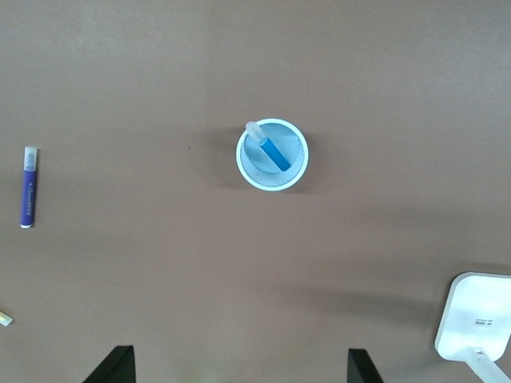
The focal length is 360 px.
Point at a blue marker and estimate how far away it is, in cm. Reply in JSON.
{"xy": [28, 193], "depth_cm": 55.9}
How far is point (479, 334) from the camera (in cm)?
61.3
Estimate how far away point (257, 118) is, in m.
0.529
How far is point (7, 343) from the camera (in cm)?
65.9
